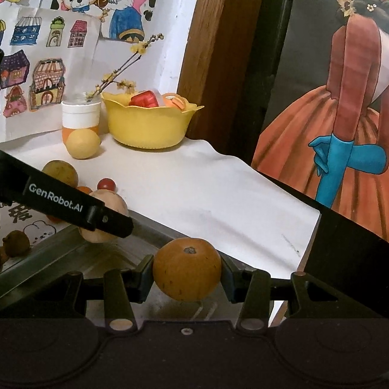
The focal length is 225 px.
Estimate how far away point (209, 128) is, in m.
0.603
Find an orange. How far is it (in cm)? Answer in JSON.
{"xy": [187, 269], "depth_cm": 11.6}
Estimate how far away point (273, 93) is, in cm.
58.4
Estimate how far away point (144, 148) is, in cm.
45.5
